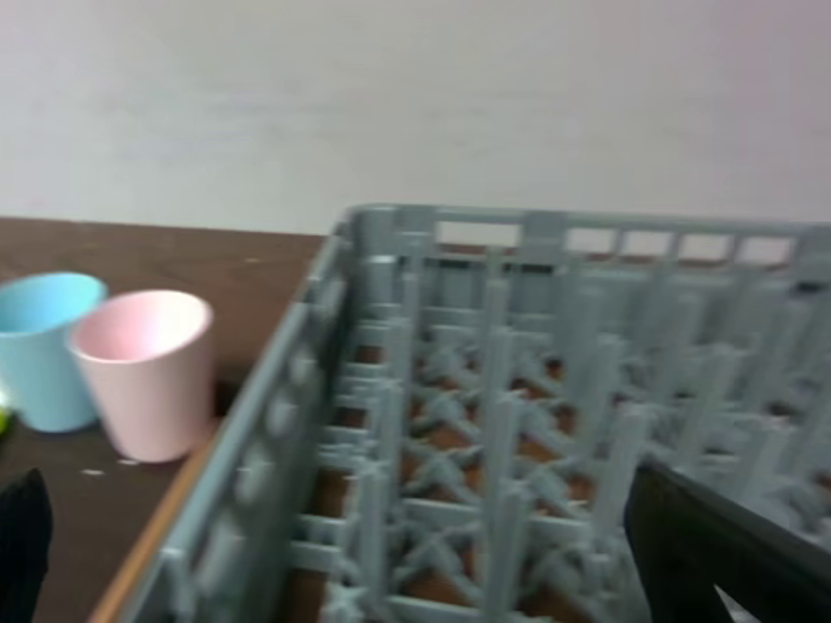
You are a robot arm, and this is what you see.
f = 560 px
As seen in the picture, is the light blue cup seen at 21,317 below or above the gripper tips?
Above.
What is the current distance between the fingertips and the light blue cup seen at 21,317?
33.5 centimeters.
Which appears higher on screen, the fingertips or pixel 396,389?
Pixel 396,389.
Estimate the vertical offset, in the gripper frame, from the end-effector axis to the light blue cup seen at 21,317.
8.3 centimeters down.
